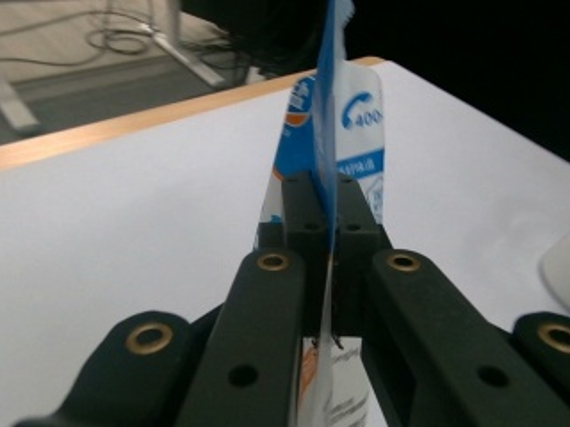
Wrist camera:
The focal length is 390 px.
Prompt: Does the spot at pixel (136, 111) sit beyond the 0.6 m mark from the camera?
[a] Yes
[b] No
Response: a

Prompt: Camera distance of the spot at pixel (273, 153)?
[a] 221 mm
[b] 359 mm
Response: b

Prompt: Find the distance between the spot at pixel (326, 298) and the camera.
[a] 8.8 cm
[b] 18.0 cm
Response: a

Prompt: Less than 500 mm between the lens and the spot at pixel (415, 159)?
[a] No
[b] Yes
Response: b

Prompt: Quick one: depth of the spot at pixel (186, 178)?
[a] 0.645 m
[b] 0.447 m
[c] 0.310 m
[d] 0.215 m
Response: c

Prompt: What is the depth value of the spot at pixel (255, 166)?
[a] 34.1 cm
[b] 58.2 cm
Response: a

